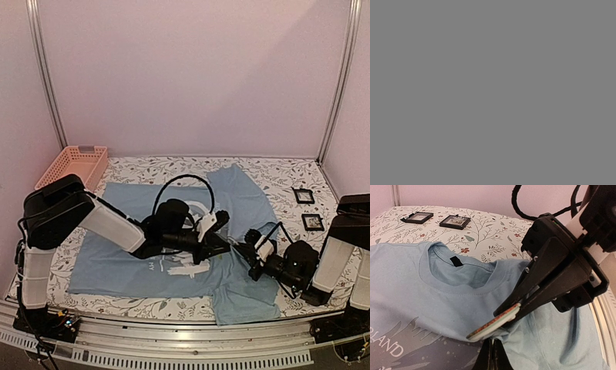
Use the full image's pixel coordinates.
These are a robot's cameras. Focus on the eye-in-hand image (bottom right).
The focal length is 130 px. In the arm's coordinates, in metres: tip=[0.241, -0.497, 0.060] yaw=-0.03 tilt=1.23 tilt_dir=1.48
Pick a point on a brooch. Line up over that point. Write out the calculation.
Brooch: pixel (457, 220)
Where the gripper would land: (484, 354)
Offset right in the image ≈ -0.089 m
Offset up in the image ≈ 0.314 m
Image right, in the arm's axes = (cos(yaw), sin(yaw)) = (cos(-0.03), sin(-0.03)) = (1.000, -0.030)
Image up, in the arm's axes = (-sin(yaw), cos(yaw)) = (0.030, 1.000)
Move = offset right · image right + offset up · image up = -0.089 · (1.000, -0.030) + 0.314 · (0.030, 1.000) = (-0.080, 0.317) m
New position = tip + move = (0.241, -0.497) + (-0.080, 0.317) = (0.161, -0.180) m
Distance to move = √((-0.080)² + 0.317²) = 0.327 m
Lined up before the move (within 0.02 m)? 0.327 ≥ 0.02, so no
